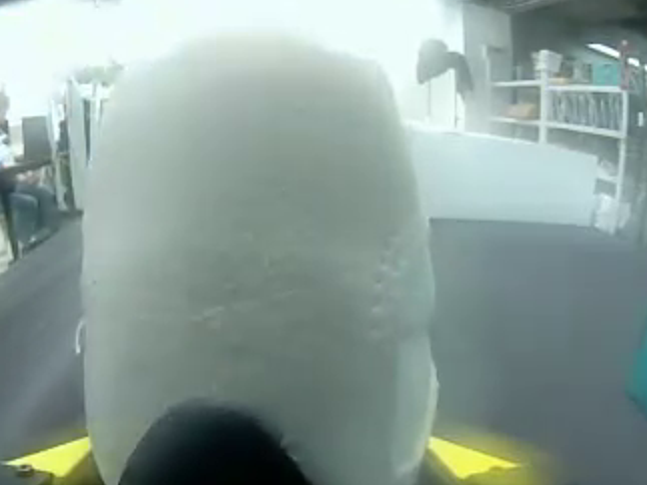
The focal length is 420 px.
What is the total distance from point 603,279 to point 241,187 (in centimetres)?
36.0

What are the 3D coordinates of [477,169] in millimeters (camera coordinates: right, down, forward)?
(179, -87, 463)

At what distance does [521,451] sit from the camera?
129mm

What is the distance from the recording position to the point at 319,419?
0.204 feet

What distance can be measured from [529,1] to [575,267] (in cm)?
514.5

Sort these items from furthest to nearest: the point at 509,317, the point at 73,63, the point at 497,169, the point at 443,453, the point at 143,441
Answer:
the point at 73,63
the point at 497,169
the point at 509,317
the point at 443,453
the point at 143,441

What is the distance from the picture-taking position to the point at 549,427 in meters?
0.141

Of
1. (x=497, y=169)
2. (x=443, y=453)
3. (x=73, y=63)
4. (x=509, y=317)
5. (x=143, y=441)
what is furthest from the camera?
(x=73, y=63)

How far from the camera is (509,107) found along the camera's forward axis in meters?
4.573

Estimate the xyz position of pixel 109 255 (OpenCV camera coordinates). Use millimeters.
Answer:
(-34, 1, 61)

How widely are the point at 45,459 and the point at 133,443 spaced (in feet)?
0.115

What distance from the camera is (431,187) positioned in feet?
1.517

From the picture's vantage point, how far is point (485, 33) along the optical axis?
4.515 meters

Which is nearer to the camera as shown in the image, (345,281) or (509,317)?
(345,281)

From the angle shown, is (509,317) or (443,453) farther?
(509,317)

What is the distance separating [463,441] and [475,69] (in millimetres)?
5343

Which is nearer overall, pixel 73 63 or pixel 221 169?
pixel 221 169

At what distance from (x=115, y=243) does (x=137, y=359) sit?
19 millimetres

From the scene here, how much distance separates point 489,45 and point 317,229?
5547 millimetres

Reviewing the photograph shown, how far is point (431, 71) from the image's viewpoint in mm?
4570

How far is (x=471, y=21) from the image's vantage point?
446.2 cm

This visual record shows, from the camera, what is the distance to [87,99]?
1822 millimetres

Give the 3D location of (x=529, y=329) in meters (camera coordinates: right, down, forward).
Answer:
(0.121, 0.046, 0.221)
